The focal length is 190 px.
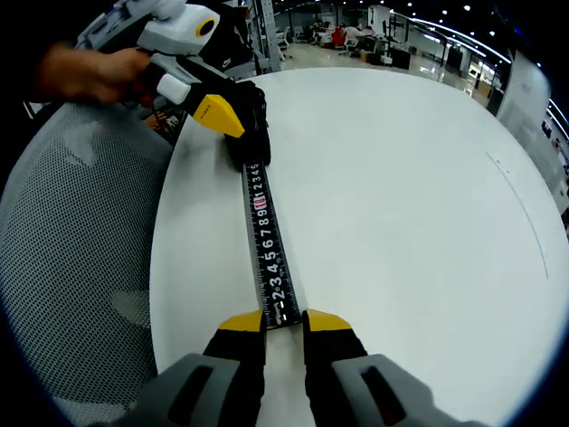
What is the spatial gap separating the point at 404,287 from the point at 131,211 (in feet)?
0.99

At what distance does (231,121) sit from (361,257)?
15.6 centimetres

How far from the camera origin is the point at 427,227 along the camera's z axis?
0.478 feet

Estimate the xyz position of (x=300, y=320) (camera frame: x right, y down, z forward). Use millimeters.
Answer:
(11, 69, 110)

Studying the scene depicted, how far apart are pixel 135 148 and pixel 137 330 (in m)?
0.24

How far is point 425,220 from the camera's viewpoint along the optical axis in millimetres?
150

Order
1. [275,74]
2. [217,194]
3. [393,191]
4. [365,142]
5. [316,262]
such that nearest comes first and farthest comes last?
[316,262], [393,191], [217,194], [365,142], [275,74]

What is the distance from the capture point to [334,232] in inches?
6.12

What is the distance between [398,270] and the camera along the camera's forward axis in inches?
5.11

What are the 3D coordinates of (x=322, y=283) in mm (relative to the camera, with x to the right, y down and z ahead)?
(28, 52, 133)

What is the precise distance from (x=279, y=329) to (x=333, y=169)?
15.9 centimetres

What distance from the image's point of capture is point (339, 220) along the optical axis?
16.1cm

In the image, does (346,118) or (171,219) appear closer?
(171,219)

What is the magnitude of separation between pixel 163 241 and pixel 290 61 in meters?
4.42

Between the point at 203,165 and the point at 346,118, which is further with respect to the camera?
the point at 346,118

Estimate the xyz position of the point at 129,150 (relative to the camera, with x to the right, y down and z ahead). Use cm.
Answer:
(-22.6, -9.5, 20.1)

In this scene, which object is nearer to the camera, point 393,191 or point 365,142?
point 393,191

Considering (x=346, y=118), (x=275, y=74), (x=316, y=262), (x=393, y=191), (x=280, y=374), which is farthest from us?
(x=275, y=74)

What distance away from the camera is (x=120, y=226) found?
16.5cm

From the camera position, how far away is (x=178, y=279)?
0.14 m

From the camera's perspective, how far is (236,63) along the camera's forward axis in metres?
0.72

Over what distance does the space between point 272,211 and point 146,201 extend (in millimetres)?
190

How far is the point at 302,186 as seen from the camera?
185mm
